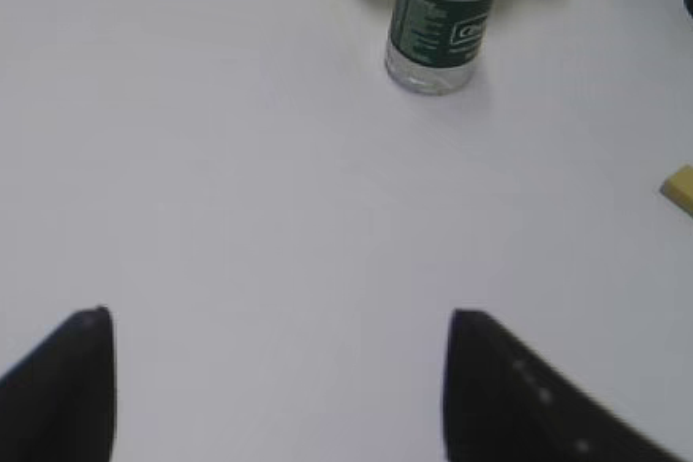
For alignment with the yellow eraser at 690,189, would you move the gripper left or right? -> right
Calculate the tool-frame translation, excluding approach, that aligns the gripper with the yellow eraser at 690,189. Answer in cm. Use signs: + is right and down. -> [24, 10]
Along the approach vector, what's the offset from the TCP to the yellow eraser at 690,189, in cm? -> 31
